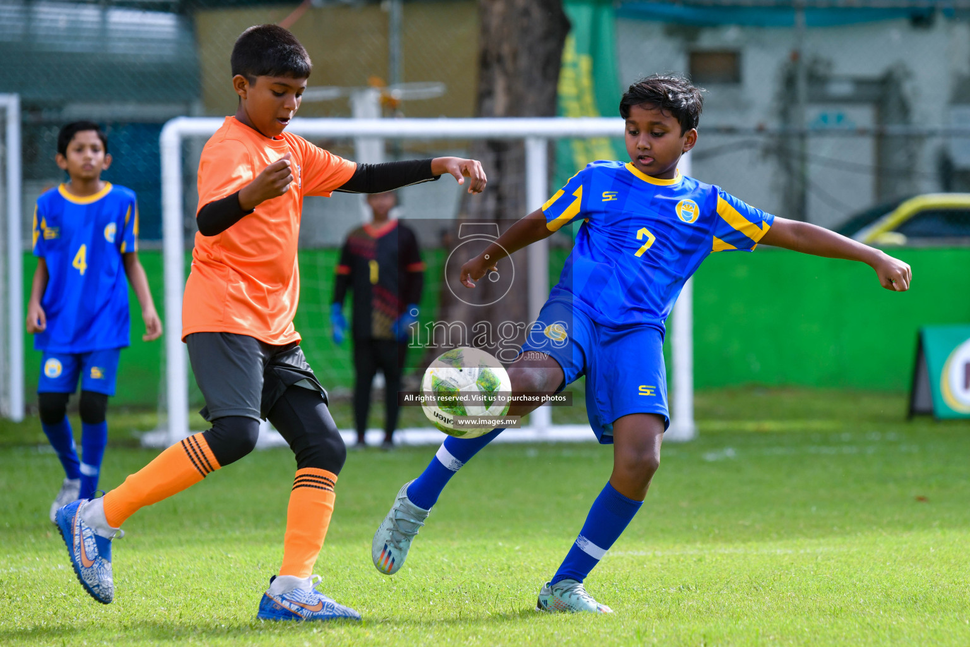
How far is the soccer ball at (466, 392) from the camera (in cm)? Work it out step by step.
Opposite edges: (466, 346), (466, 438)
Physical size ≈ 28.8 cm
Size in pixels = 438 - 346 = 92 px
Focal length ≈ 2060 px
Distance = focal length × physical size / size in pixels = 2060 × 28.8 / 92 = 644.9 cm
